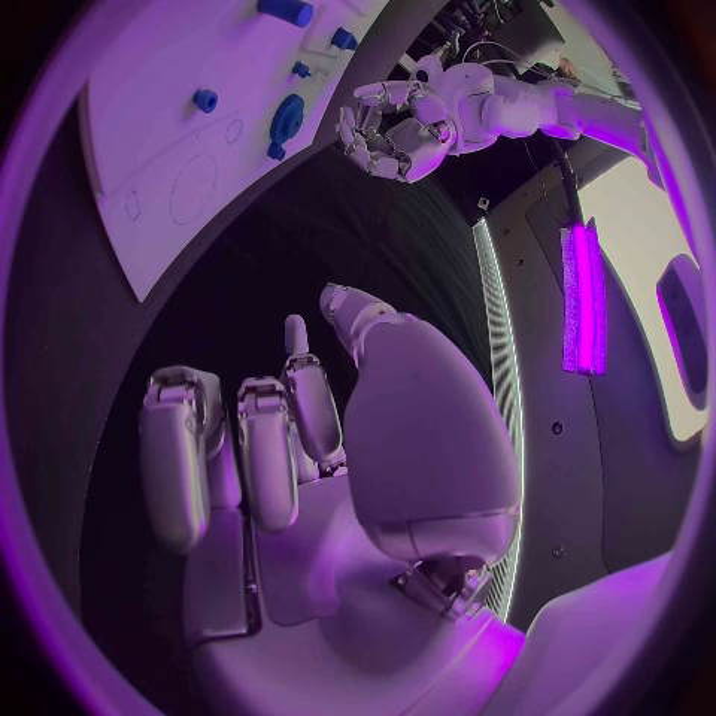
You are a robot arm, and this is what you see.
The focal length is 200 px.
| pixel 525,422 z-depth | 1205 millimeters. |
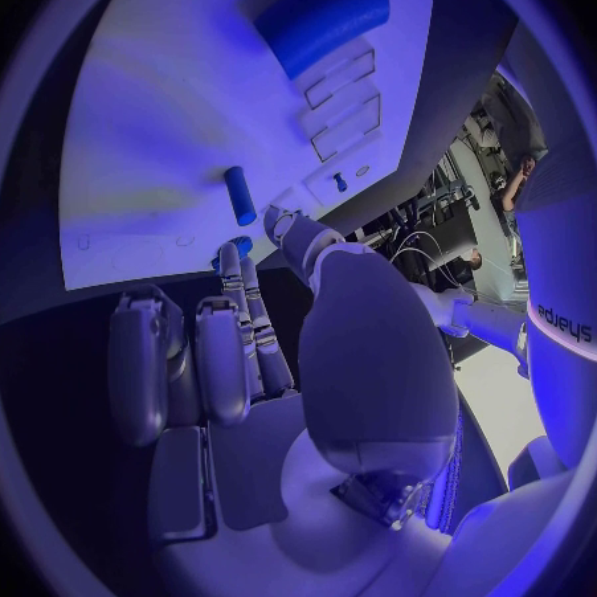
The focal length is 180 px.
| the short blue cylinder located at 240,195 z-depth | 123 millimeters. |
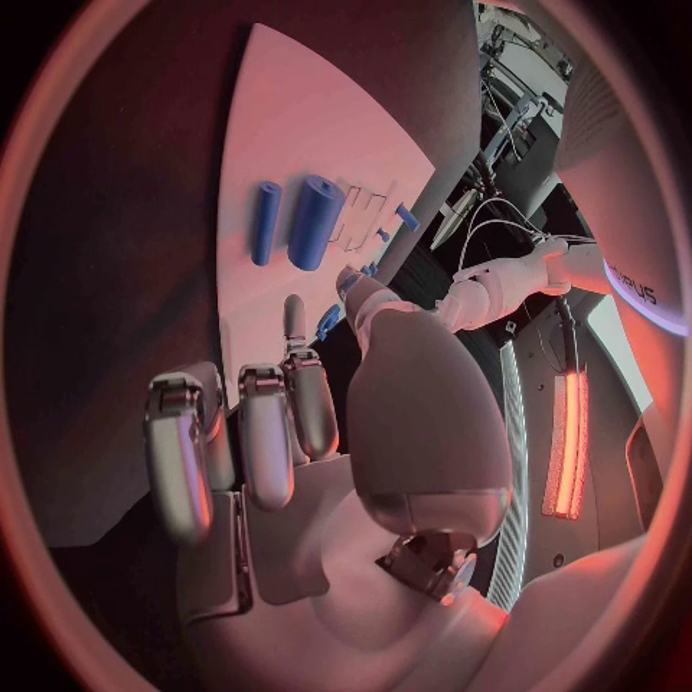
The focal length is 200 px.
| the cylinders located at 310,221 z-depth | 130 millimeters. |
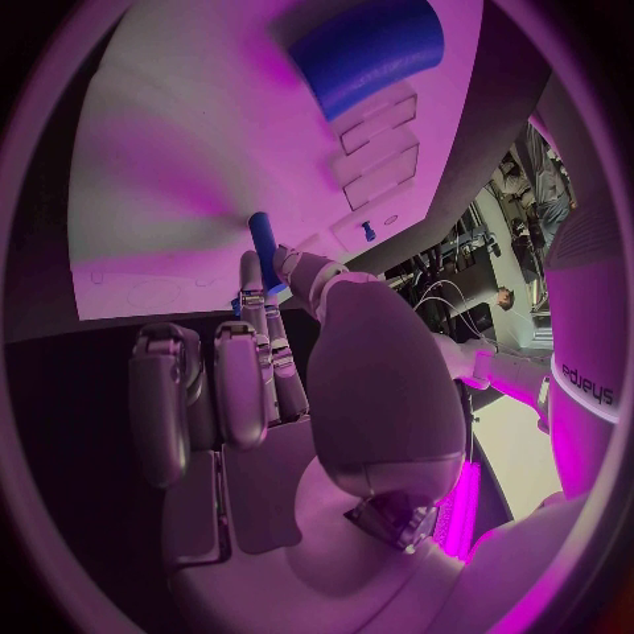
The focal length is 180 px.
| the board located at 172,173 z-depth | 70 millimeters. |
